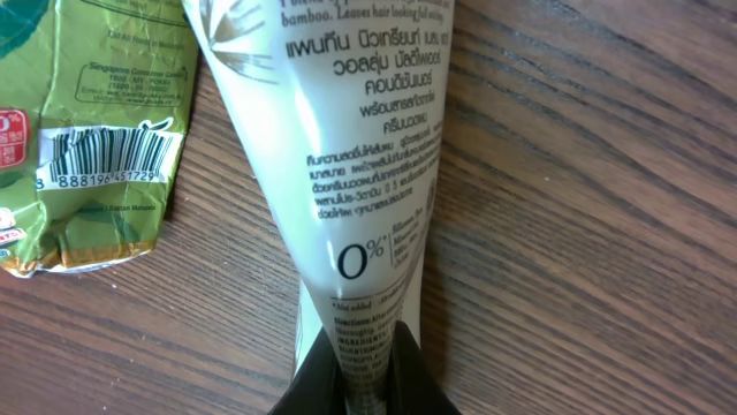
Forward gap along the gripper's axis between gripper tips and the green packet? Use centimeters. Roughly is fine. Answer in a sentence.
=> I'd say 2 centimetres.
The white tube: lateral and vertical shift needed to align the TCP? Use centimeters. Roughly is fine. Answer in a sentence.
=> 1 centimetre to the left and 7 centimetres up should do it.
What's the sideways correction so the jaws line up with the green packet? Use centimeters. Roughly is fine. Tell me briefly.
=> 6 centimetres to the left, roughly.
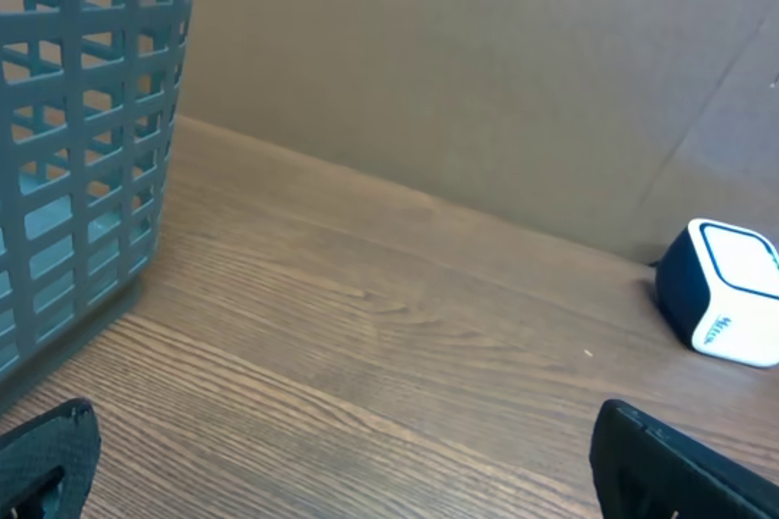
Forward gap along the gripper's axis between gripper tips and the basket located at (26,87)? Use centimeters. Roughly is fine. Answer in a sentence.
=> I'd say 11 centimetres.
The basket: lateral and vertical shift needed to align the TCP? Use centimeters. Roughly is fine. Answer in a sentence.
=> 12 centimetres to the left and 5 centimetres up should do it.
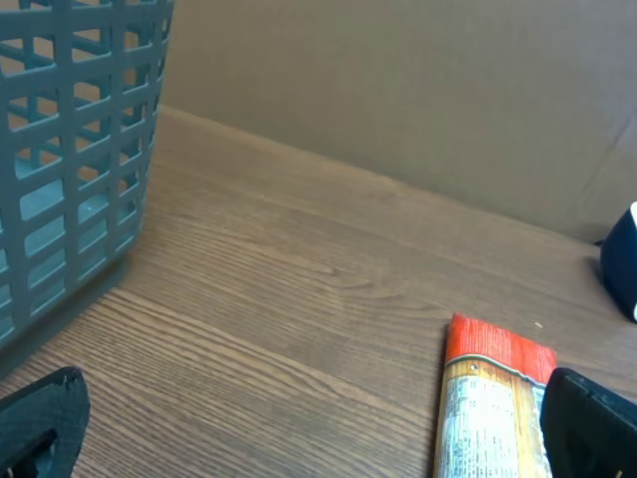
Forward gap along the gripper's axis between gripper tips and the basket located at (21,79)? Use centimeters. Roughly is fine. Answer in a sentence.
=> I'd say 11 centimetres.
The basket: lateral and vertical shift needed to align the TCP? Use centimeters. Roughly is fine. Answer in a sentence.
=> 12 centimetres to the left and 5 centimetres up should do it.
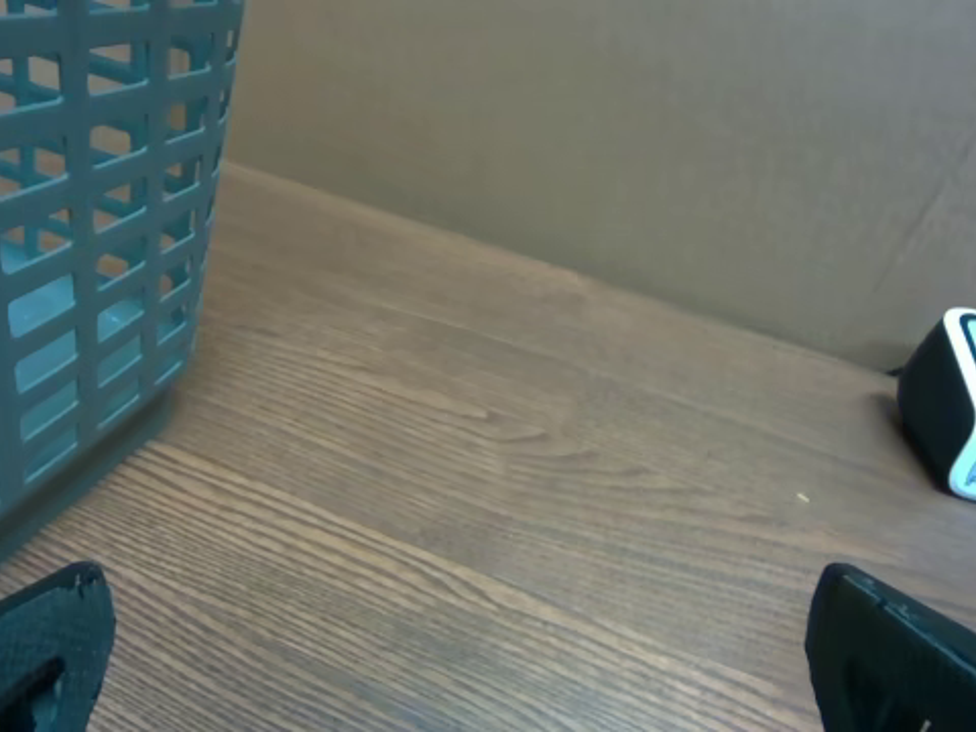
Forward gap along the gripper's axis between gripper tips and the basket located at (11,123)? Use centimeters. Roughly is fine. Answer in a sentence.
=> I'd say 11 centimetres.
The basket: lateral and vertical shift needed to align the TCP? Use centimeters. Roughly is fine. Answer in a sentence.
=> 12 centimetres to the left and 5 centimetres up should do it.
